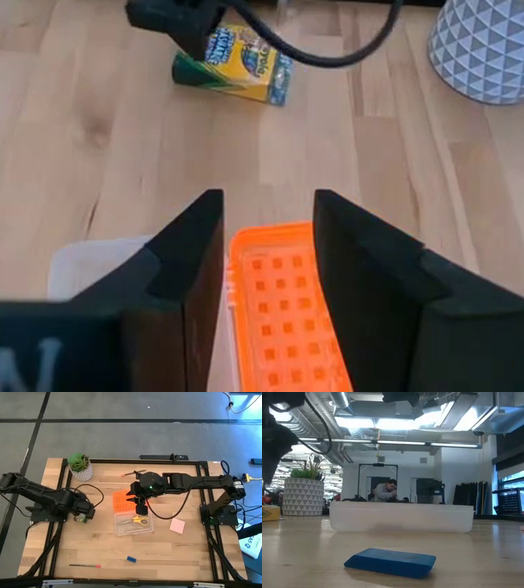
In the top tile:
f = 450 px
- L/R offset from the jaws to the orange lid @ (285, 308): right 3.6 cm
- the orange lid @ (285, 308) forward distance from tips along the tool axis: 18.4 cm
